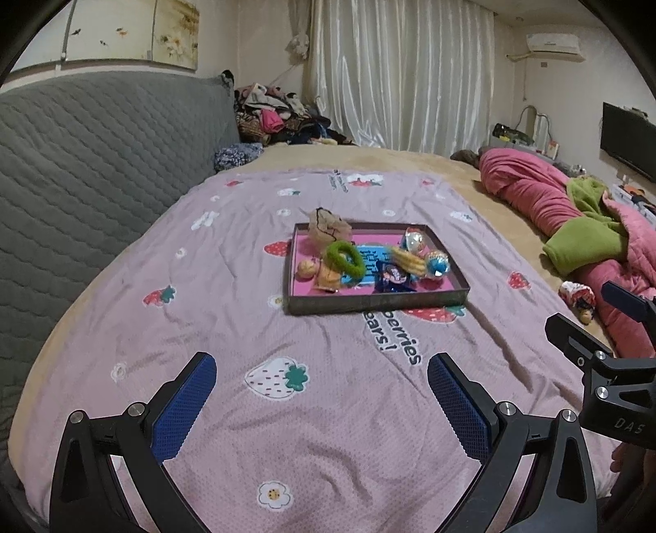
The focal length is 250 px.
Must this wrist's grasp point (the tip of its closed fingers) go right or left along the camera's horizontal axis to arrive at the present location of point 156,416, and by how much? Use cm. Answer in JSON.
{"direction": "left", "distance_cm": 5.4}

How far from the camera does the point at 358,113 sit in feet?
6.92

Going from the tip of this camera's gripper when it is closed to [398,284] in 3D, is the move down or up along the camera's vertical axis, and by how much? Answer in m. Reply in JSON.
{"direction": "up", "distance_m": 0.028}

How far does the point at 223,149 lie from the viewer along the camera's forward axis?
3.858ft

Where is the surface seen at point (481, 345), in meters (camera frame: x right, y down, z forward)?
(0.228, 0.094, 0.306)

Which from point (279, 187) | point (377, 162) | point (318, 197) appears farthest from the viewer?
point (377, 162)

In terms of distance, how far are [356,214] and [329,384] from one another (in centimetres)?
44.8

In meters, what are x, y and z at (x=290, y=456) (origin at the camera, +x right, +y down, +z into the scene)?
(-0.033, 0.173, 0.205)

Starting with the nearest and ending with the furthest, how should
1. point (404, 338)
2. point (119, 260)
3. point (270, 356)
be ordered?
point (270, 356) → point (404, 338) → point (119, 260)

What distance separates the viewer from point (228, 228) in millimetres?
565

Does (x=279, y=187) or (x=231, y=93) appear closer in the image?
(x=279, y=187)

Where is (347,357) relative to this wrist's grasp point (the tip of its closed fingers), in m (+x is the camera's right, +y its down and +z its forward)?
(0.030, 0.062, 0.181)

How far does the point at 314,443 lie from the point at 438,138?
3072 mm

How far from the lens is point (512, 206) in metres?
0.80

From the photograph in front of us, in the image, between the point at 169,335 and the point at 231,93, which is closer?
the point at 169,335

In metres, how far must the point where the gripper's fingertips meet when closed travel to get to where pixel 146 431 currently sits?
0.10

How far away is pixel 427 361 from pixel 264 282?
0.29 meters

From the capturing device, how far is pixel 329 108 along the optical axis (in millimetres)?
2106

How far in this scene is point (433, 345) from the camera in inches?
12.51

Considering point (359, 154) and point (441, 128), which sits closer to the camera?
point (359, 154)

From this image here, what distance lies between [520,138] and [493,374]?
11.057 ft

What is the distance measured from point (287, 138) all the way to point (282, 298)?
167.2cm

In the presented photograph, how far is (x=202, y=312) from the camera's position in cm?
35.7

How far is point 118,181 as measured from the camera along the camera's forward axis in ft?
1.63

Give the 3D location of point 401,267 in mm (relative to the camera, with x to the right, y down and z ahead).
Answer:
(134, -22, 423)

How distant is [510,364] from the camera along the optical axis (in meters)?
0.28

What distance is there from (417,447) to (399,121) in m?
2.81
